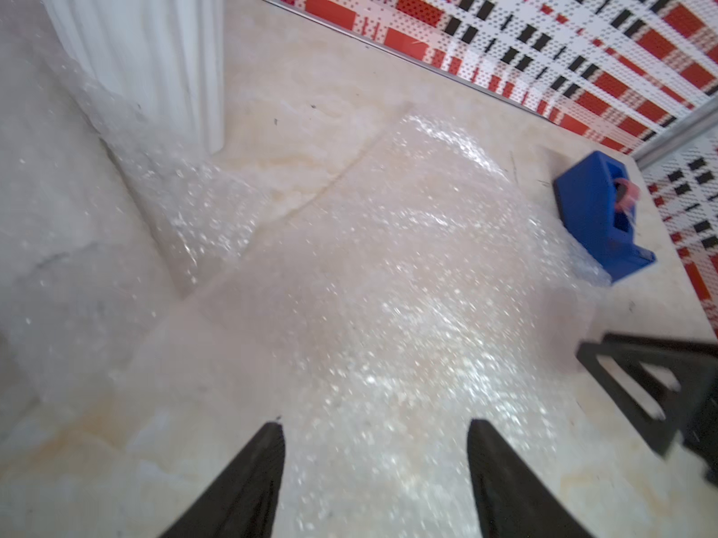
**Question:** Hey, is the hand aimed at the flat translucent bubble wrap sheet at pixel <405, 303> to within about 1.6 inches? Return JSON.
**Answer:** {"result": false}

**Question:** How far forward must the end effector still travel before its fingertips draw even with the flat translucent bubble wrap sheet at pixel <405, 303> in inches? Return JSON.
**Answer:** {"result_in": 6.4}

